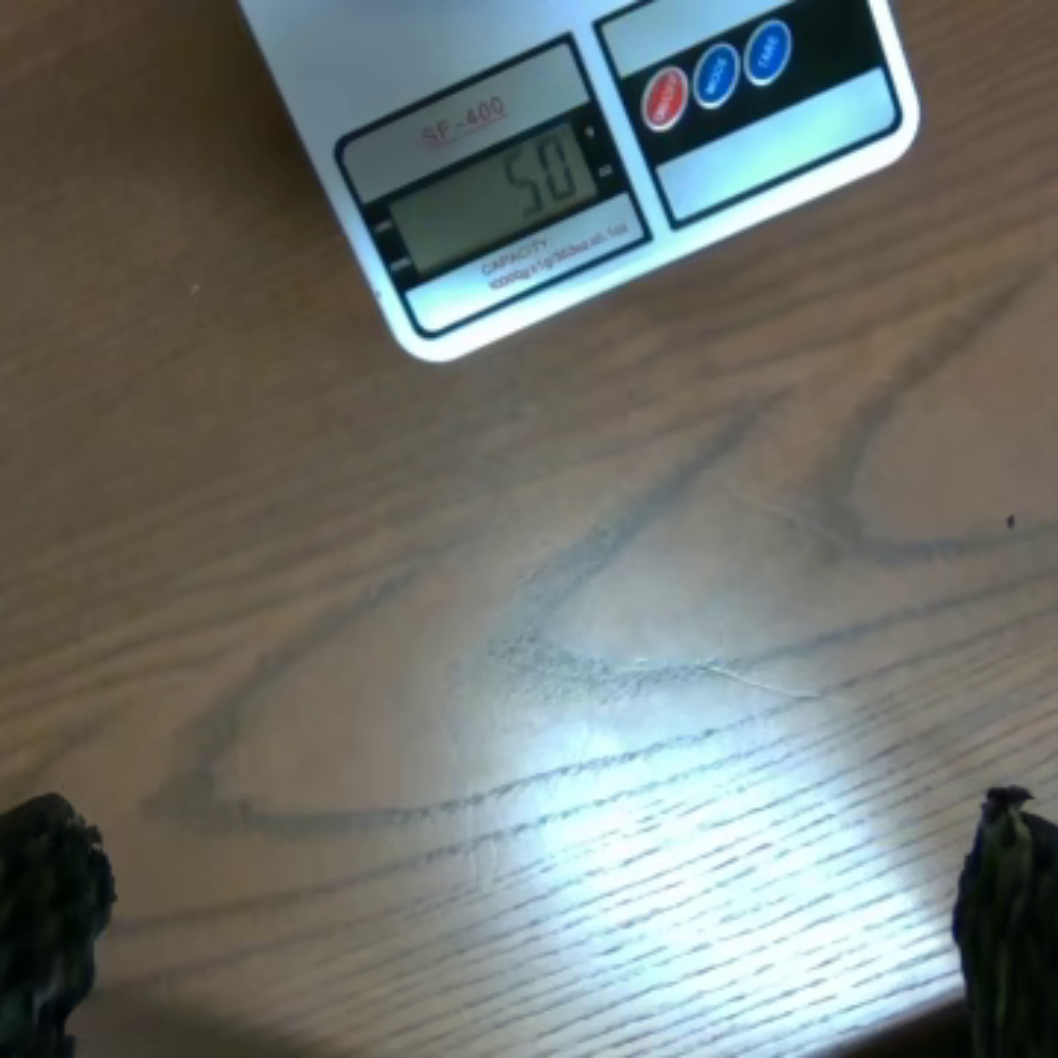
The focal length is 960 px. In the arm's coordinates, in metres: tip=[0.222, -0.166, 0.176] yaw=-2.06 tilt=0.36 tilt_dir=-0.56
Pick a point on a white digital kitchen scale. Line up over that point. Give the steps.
White digital kitchen scale: pixel (551, 136)
Going straight down, the gripper lands at: (521, 585)
Offset right in the image ≈ 0.007 m
Offset up in the image ≈ 0.121 m
Image right, in the arm's axes = (cos(yaw), sin(yaw)) = (cos(-2.06), sin(-2.06)) = (-0.470, -0.883)
Image up, in the arm's axes = (-sin(yaw), cos(yaw)) = (0.883, -0.470)
Move = offset right × image right + offset up × image up = 0.007 × (-0.470, -0.883) + 0.121 × (0.883, -0.470) = (0.104, -0.063) m
Goal = tip + move = (0.222, -0.166) + (0.104, -0.063) = (0.326, -0.229) m
Length of the move = √(0.104² + (-0.063)²) = 0.122 m
Lined up before moving (within 0.02 m)? 0.122 ≥ 0.02, so no
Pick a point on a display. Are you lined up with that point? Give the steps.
Display: pixel (524, 186)
Going straight down, the gripper lands at: (521, 585)
Offset right in the image ≈ 0.000 m
Offset up in the image ≈ 0.109 m
Image right, in the arm's axes = (cos(yaw), sin(yaw)) = (cos(-2.06), sin(-2.06)) = (-0.470, -0.883)
Image up, in the arm's axes = (-sin(yaw), cos(yaw)) = (0.883, -0.470)
Move = offset right × image right + offset up × image up = 0.000 × (-0.470, -0.883) + 0.109 × (0.883, -0.470) = (0.096, -0.051) m
Goal = tip + move = (0.222, -0.166) + (0.096, -0.051) = (0.318, -0.217) m
Length of the move = √(0.096² + (-0.051)²) = 0.109 m
Lined up (within 0.02 m)? 0.109 ≥ 0.02, so no
